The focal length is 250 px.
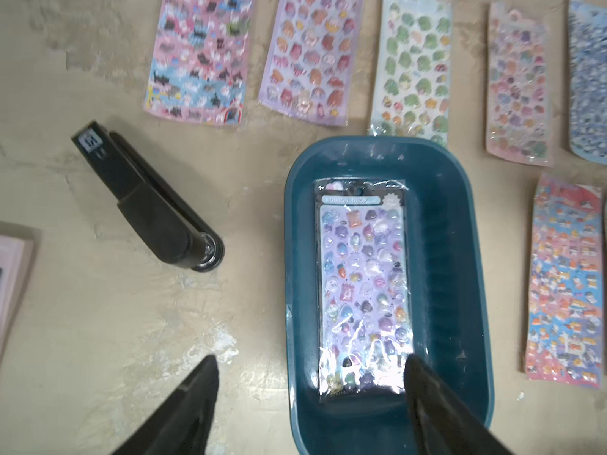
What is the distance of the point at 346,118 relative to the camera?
0.278 m

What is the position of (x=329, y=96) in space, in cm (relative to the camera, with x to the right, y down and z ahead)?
(3.0, -13.6, 27.7)

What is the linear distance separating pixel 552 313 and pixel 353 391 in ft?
0.821

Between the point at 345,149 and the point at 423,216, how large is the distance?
0.117m

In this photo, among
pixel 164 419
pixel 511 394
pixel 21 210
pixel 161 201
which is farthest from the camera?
pixel 511 394

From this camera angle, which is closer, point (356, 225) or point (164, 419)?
point (164, 419)

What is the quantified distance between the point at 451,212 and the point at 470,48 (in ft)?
0.742

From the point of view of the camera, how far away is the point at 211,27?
0.878ft

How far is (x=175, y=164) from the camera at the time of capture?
9.99 inches

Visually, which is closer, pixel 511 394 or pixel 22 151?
pixel 22 151

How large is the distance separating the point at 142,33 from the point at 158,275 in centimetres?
22.9

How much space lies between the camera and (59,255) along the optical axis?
23.6 cm

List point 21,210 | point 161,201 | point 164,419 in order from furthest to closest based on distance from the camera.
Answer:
point 21,210 > point 161,201 > point 164,419

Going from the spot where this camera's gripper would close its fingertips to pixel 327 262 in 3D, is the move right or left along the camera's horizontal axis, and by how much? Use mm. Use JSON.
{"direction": "right", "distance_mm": 21}

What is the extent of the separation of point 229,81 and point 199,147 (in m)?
0.072

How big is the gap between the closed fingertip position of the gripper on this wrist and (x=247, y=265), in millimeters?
167

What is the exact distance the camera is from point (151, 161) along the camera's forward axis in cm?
25.2

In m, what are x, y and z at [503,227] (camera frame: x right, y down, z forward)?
(0.237, 0.000, 0.291)

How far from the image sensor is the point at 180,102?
256 millimetres

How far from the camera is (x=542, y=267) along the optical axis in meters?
0.291

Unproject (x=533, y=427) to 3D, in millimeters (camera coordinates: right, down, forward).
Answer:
(250, 203, 272)

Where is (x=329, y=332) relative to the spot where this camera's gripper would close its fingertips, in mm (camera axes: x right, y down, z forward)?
(22, 50, 159)

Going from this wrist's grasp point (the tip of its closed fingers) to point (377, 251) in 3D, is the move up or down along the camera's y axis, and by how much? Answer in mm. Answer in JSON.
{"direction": "up", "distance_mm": 25}

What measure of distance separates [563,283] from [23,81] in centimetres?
60.7

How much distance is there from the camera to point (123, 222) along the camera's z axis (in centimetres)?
24.4

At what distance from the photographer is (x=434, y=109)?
29.4cm

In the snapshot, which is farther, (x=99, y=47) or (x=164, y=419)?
(x=99, y=47)
